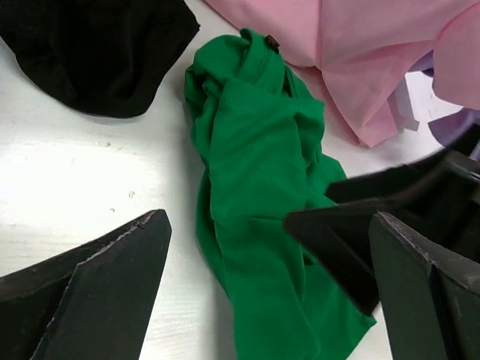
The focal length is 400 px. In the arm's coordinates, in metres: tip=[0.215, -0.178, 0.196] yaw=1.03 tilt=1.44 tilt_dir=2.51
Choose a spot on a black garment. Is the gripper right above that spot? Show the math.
Black garment: pixel (87, 7)
Where the gripper would land: (129, 305)
Error right in the picture: about -0.089 m
Error up in the picture: about 0.234 m
Picture right, in the arm's axes = (cos(yaw), sin(yaw)) = (cos(1.03), sin(1.03)) = (0.515, 0.857)
Picture up, in the arm's axes = (-sin(yaw), cos(yaw)) = (-0.857, 0.515)
Move = error right * picture right + error up * picture up = -0.089 * (0.515, 0.857) + 0.234 * (-0.857, 0.515) = (-0.246, 0.044) m
Target = tip + move = (0.215, -0.178) + (-0.246, 0.044) = (-0.031, -0.134) m
Distance to move = sqrt((-0.246)^2 + 0.044^2) = 0.250 m
Lined up (within 0.02 m)? 0.250 >= 0.02, so no
